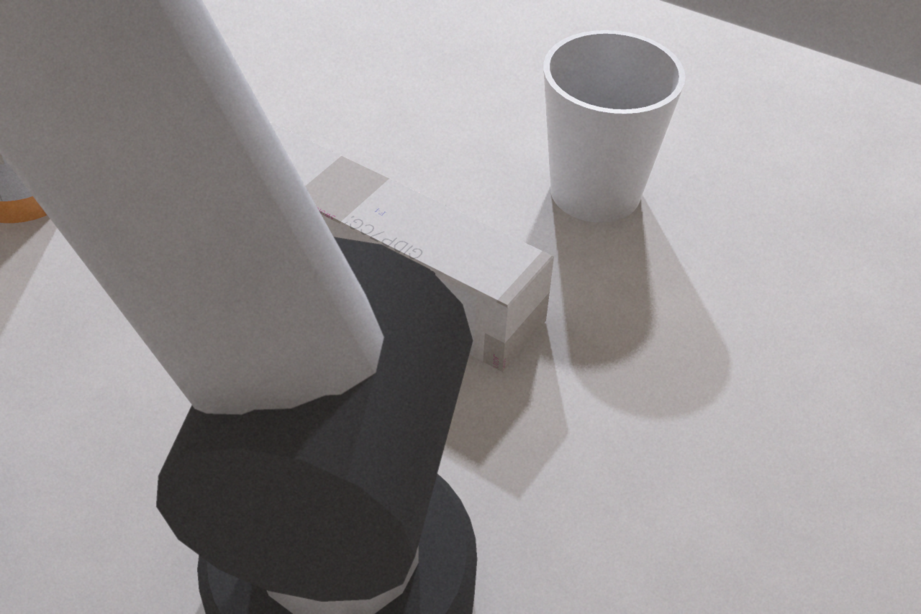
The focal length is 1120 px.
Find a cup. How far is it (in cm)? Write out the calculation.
Position in the image: (604, 139)
Edge pixels: (562, 209), (629, 32)
Apparent size = √((629 − 562)² + (209 − 32)²) = 189 px
Physical size ≈ 9.6 cm
Depth = focal length × physical size / apparent size = 1120 × 9.6 / 189 = 56.9 cm
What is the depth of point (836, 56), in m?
0.210
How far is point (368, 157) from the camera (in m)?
0.618
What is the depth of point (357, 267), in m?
0.346
